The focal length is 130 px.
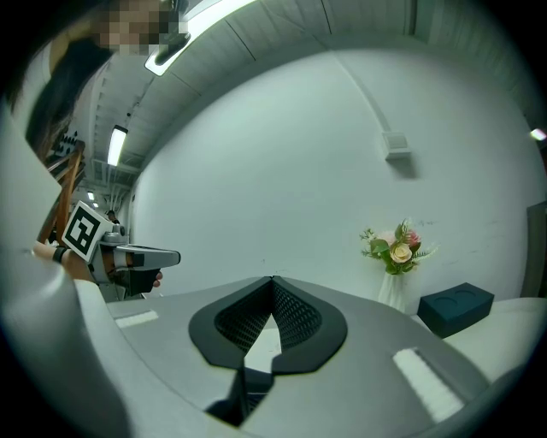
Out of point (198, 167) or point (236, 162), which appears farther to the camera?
point (198, 167)

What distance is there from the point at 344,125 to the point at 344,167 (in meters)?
0.180

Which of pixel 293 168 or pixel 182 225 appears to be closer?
pixel 293 168

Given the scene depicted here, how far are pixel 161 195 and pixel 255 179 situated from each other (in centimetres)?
111.1

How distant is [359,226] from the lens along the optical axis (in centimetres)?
35.3

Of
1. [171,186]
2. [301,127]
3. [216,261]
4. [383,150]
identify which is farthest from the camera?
[171,186]

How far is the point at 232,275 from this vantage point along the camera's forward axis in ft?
1.754

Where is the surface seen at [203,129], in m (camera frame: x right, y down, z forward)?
(-0.531, -0.640, 0.809)

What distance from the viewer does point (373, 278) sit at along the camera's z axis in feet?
1.025

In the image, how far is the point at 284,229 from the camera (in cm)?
45.8

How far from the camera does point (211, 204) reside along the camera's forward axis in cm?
64.5

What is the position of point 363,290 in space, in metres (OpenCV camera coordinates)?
(0.283, 0.241, 0.320)

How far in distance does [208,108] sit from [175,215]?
0.938 metres

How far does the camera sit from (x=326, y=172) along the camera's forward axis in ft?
1.351

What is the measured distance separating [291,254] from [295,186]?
0.241 m

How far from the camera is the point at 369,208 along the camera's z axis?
0.343m

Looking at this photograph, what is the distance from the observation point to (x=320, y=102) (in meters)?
0.440

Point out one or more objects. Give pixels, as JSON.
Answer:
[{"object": "box", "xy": [456, 305]}]
